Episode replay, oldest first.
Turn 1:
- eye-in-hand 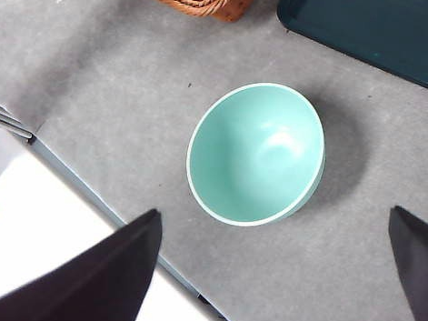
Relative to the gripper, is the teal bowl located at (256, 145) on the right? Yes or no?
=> No.
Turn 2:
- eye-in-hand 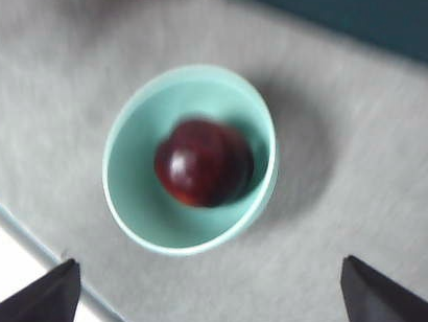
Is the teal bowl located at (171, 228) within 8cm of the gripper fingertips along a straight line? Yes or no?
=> No.
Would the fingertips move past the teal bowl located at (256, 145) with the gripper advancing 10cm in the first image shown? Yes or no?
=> No.
